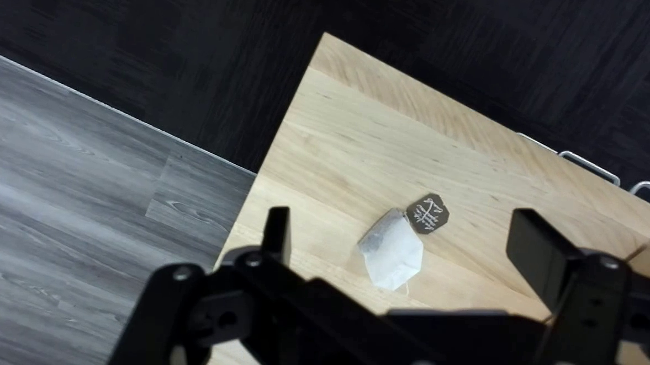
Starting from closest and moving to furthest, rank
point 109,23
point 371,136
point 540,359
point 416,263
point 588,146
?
point 540,359 → point 416,263 → point 371,136 → point 109,23 → point 588,146

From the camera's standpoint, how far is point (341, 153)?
0.959ft

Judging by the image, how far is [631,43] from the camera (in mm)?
1061

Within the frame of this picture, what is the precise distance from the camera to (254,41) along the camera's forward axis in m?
1.06

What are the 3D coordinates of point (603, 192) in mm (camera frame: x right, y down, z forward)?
(208, 7, 303)

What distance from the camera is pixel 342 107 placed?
28.3cm

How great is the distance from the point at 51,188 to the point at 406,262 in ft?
4.15

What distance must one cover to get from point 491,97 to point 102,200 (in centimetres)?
115.6

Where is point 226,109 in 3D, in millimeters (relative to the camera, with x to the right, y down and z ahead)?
(-273, -201, 1119)

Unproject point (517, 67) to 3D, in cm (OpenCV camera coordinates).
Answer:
(51.2, -30.7, 108.0)

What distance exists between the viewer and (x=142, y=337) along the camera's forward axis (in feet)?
0.28

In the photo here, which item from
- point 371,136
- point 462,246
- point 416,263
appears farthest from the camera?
point 462,246

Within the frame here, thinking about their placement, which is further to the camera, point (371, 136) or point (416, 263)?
point (371, 136)

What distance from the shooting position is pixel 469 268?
32.1cm

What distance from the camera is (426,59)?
1070 millimetres

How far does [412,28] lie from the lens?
3.427 feet

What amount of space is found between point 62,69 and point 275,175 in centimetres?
107.8

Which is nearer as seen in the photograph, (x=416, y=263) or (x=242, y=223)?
(x=416, y=263)

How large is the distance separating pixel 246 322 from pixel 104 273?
136.4cm

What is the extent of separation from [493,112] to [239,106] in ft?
2.30

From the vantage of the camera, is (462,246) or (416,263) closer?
(416,263)

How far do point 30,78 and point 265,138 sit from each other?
64.8 cm

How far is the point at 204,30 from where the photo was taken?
3.456ft
